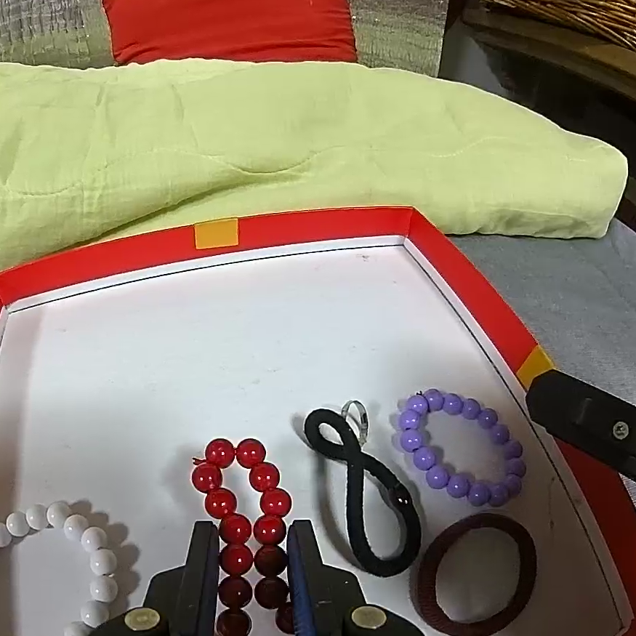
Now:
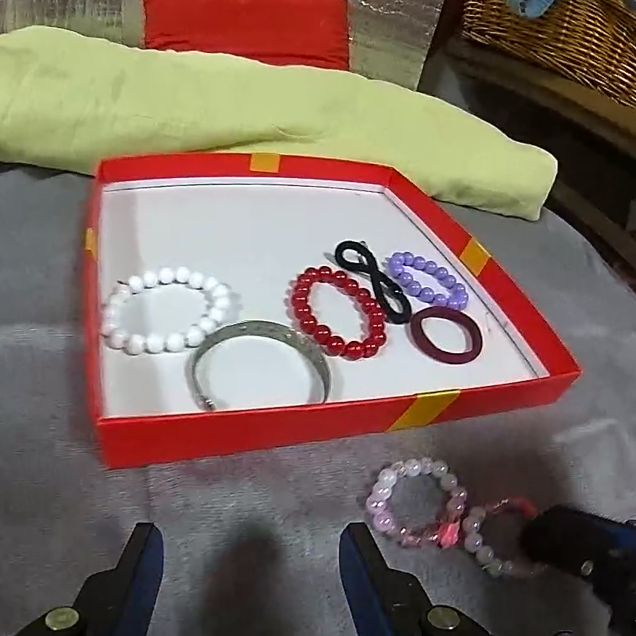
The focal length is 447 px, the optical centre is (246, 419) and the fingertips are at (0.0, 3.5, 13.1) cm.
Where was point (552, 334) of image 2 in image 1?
out of view
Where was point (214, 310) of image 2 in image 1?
[102, 583]
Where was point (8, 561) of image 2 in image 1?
out of view
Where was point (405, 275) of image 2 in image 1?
[422, 447]
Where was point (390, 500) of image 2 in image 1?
out of view
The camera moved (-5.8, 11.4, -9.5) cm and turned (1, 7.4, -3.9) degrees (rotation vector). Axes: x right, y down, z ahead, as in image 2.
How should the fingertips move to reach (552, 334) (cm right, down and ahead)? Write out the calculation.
In image 1: out of view, so can't triangulate
Estimated depth ≈ 23.2 cm
Right of the camera ≈ 19.5 cm
Down from the camera ≈ -5.4 cm
Offset = (right, down, depth) - fingertips = (19.5, -5.4, 23.2) - (0.0, 3.5, 13.1) = (19.5, -8.9, 10.1) cm
Between the fingers? no
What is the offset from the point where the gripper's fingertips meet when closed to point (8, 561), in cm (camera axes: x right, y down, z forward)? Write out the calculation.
In image 1: out of view, so can't triangulate
Estimated depth ≈ 13.8 cm
Right of the camera ≈ -8.5 cm
Down from the camera ≈ 5.1 cm
Offset = (right, down, depth) - fingertips = (-8.5, 5.1, 13.8) - (0.0, 3.5, 13.1) = (-8.5, 1.6, 0.7) cm
Between the fingers? no
